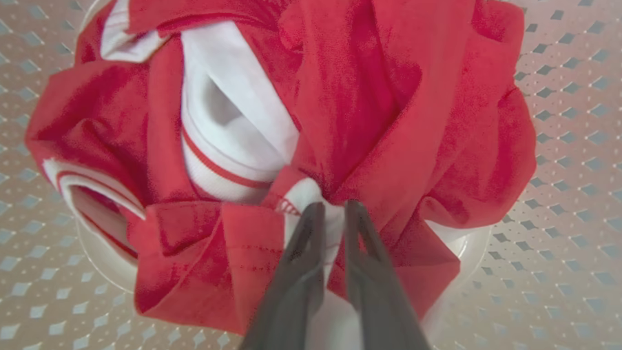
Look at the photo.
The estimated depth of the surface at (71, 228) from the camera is 18 centimeters.
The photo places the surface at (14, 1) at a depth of 14 centimeters.
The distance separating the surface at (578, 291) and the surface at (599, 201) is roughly 5 centimeters.
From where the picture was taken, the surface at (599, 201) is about 15 centimeters away.
